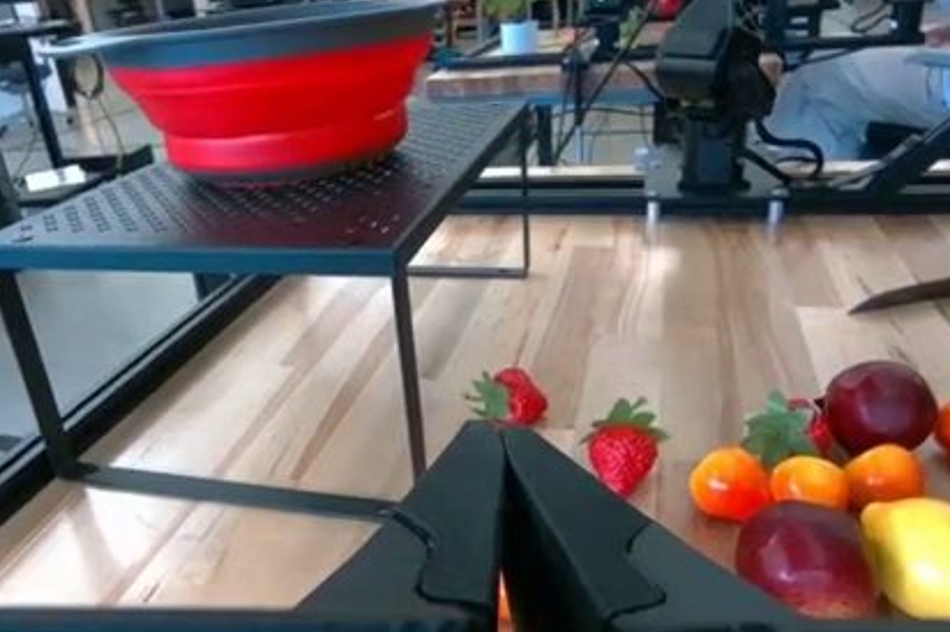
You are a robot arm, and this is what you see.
Sideways, where's the fruit located at (798, 552) compared to the fingertips in centimeters? Digits only. Count right as positive. Answer: +12.3
In this wrist-cam shot, should you move up or down to point straight at the fruit located at (798, 552)? Answer: down
How far away along the pointing direction is the fruit located at (798, 552) from the gripper fingertips in centimeters? Digits only. Answer: 13.2
